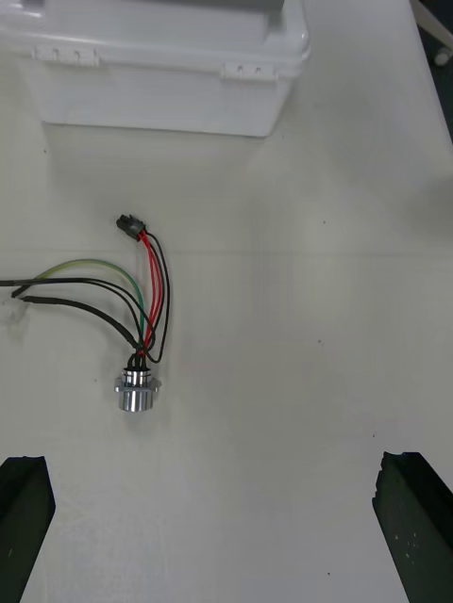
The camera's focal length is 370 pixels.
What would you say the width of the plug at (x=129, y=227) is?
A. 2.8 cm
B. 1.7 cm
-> B. 1.7 cm
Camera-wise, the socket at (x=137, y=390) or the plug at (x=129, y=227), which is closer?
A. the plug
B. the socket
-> B. the socket
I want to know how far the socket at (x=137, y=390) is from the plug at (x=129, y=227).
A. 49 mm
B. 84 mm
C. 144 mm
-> C. 144 mm
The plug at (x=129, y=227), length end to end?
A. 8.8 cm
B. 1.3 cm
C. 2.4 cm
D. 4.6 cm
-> C. 2.4 cm
